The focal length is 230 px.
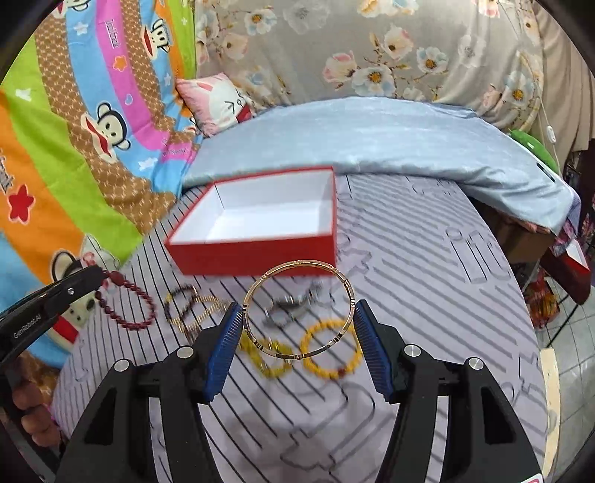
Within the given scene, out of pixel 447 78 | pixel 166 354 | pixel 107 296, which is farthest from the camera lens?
pixel 447 78

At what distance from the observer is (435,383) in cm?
5.3

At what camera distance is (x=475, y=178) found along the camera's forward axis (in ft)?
1.284

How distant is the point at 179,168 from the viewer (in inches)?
22.78

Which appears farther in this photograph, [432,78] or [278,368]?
[432,78]

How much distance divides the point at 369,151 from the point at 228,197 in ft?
1.082

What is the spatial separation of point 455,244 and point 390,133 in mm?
455

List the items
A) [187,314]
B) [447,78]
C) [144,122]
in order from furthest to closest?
1. [447,78]
2. [144,122]
3. [187,314]

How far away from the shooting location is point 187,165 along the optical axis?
61.0 centimetres

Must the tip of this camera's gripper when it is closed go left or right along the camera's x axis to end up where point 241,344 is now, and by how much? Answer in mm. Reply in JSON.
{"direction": "left", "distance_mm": 62}

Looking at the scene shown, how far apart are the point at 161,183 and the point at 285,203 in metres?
0.394

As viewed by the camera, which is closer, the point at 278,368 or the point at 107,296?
the point at 278,368

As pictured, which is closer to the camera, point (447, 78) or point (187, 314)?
point (187, 314)

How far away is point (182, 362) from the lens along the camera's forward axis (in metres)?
0.064

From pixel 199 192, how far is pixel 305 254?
415 millimetres

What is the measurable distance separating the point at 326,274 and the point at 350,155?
0.311 metres

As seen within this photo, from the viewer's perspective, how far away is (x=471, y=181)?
0.399 m

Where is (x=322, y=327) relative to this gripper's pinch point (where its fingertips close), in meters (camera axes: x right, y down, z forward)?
(0.024, 0.044, 0.102)

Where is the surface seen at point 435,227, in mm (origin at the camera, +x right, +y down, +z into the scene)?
(207, -34, 305)

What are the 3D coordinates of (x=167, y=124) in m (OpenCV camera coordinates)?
(-0.501, -0.481, 0.680)

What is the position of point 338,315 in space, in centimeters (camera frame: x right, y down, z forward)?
(4.3, 7.0, 23.9)

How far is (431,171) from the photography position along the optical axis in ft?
1.363

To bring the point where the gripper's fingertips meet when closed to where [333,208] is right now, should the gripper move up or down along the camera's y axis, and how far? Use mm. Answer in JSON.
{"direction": "up", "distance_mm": 86}

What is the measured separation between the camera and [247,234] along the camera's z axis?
0.369 metres

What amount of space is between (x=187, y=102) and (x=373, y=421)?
122.3 centimetres

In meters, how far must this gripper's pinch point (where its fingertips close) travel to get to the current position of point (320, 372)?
0.104

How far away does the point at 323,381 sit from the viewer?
18.8 centimetres
